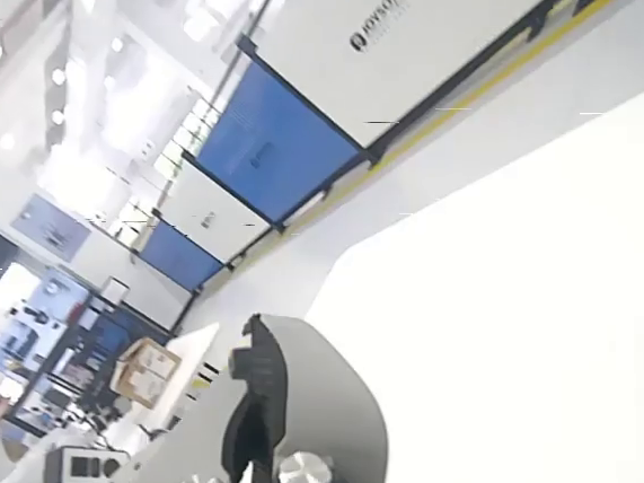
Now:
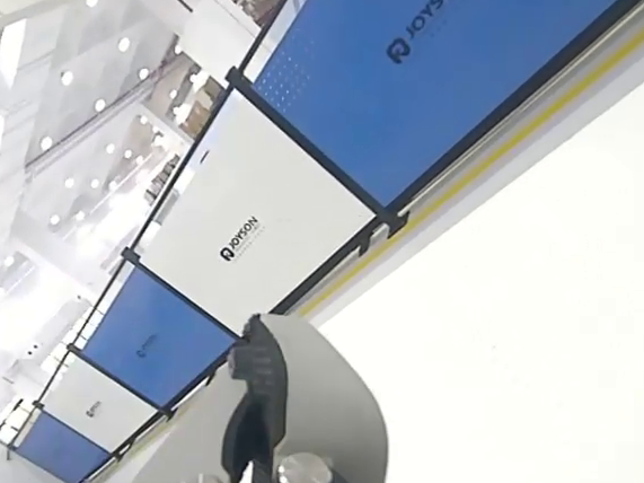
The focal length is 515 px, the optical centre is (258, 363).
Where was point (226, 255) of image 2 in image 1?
[356, 44]
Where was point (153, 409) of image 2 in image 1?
[266, 223]
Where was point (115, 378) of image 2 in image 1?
[229, 189]
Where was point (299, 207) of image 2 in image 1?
out of view
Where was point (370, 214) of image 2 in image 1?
out of view
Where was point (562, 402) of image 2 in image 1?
out of view
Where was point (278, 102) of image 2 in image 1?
out of view
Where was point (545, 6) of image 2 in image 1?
out of view
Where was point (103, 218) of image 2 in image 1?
out of view
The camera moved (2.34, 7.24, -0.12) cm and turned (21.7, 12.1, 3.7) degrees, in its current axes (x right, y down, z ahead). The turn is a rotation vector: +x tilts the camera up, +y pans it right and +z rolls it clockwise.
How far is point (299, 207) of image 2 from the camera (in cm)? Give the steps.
Same point in image 1: out of view, so can't triangulate
Depth: about 264.9 cm
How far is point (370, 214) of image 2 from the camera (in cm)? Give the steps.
Same point in image 1: out of view, so can't triangulate
Depth: about 257.4 cm
